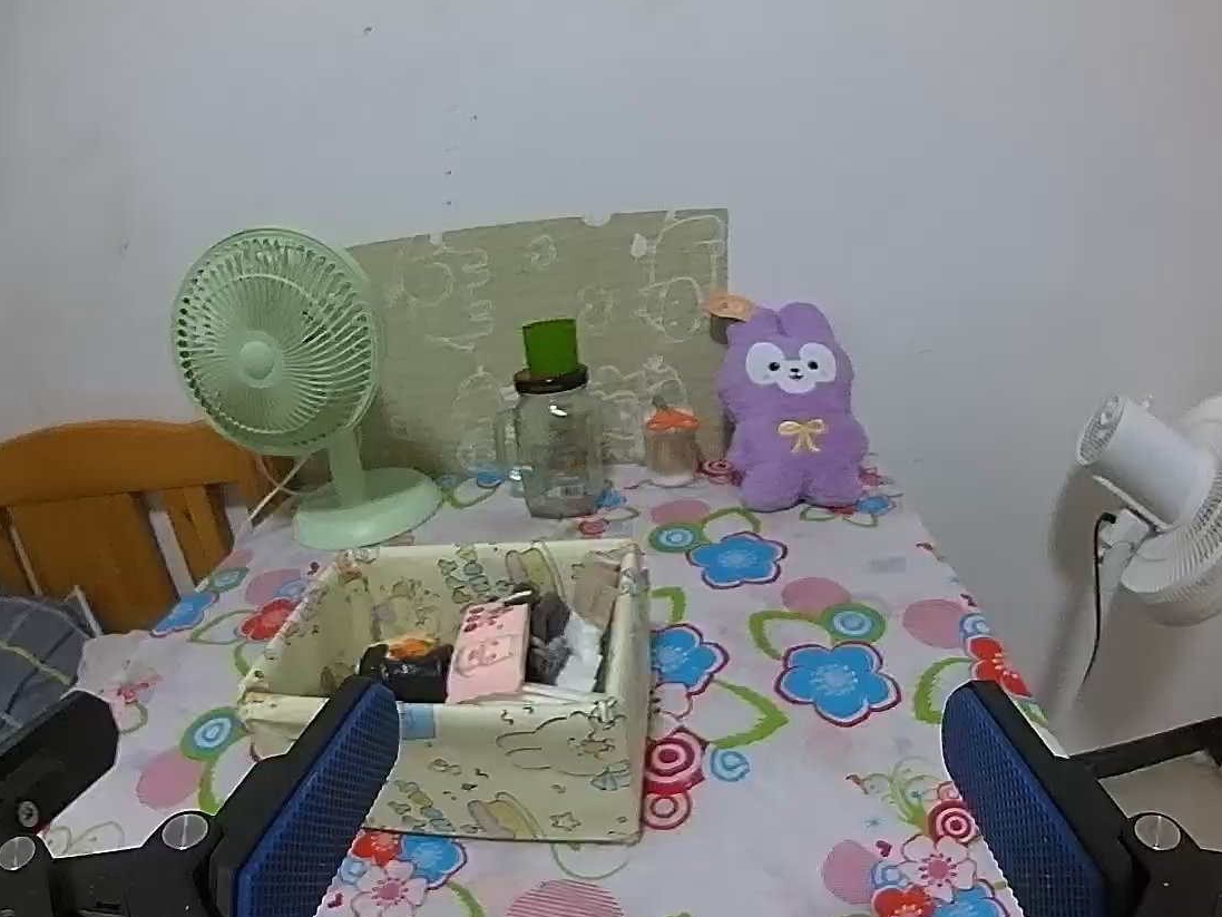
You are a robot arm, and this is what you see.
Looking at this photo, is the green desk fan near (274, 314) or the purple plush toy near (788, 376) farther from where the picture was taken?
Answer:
purple plush toy
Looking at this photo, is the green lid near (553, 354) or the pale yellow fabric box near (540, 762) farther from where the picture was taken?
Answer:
green lid
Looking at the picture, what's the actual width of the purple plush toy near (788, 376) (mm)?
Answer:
116
